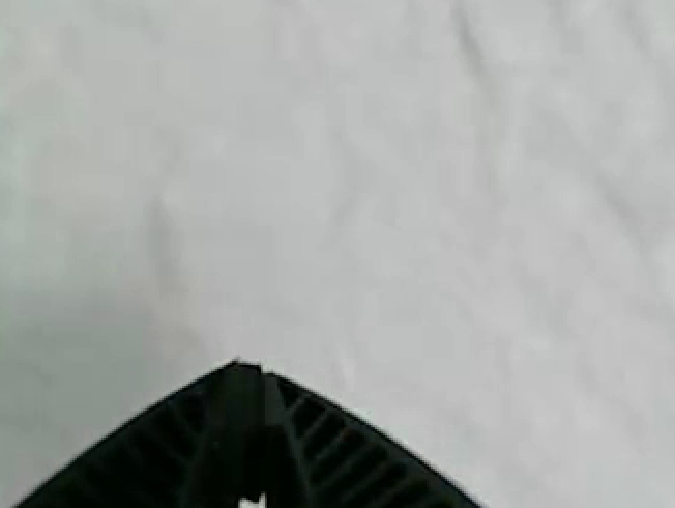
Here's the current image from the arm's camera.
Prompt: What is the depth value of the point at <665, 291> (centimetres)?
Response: 16.8 centimetres.

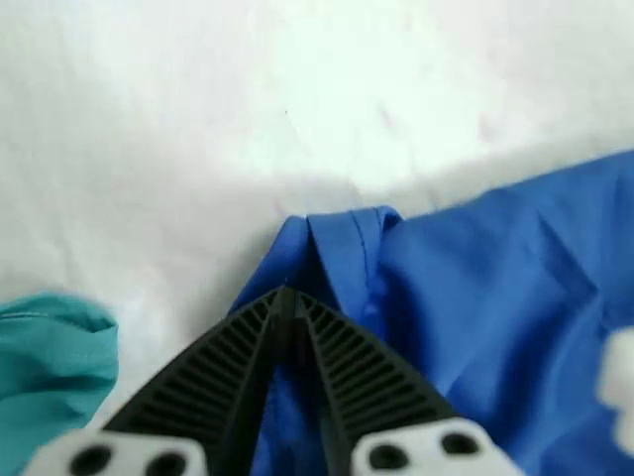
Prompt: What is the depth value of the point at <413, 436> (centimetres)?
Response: 7.6 centimetres.

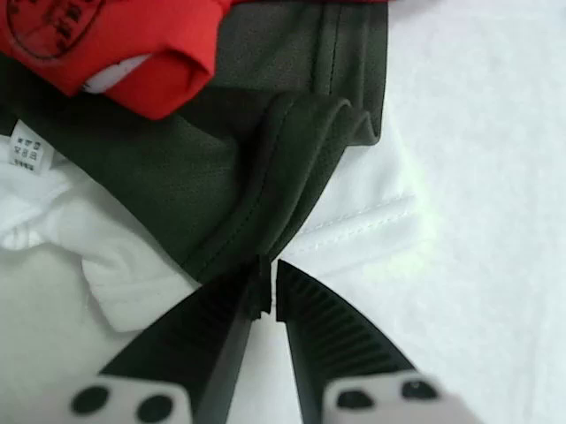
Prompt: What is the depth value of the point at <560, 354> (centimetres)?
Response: 13.6 centimetres.

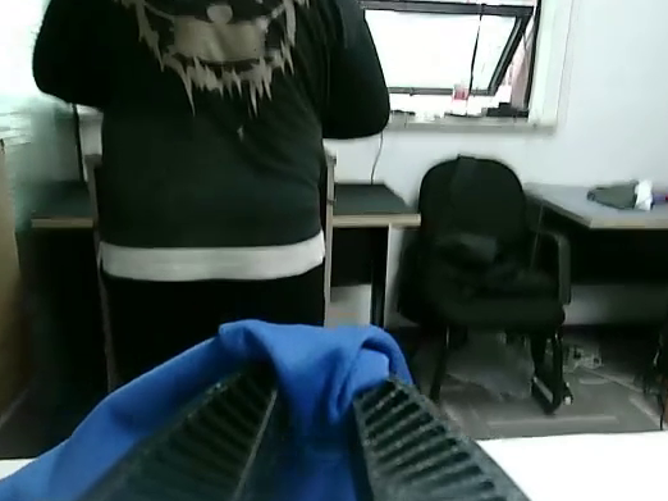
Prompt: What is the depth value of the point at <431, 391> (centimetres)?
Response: 192.0 centimetres.

